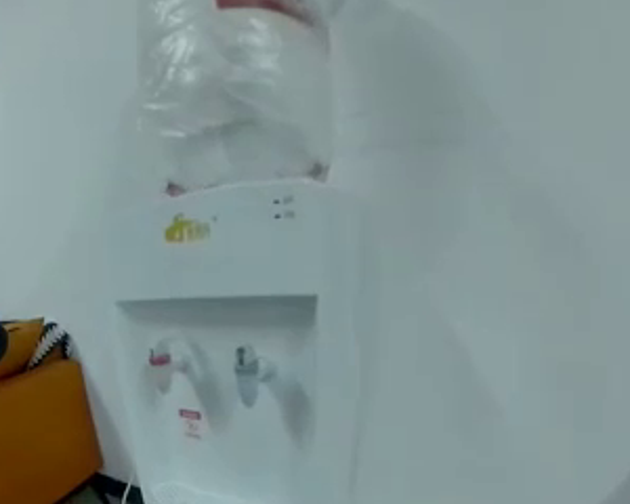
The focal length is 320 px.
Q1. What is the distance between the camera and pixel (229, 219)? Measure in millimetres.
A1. Pixel (229, 219) sits about 298 mm away.

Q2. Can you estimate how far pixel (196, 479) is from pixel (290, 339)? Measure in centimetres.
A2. It's about 26.2 cm.

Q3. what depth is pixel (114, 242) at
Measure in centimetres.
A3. I'd say 32.9 cm.

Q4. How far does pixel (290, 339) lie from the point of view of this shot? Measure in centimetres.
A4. Estimated at 31.9 cm.

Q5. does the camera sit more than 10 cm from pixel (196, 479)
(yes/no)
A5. yes

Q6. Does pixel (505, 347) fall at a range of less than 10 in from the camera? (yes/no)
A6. no

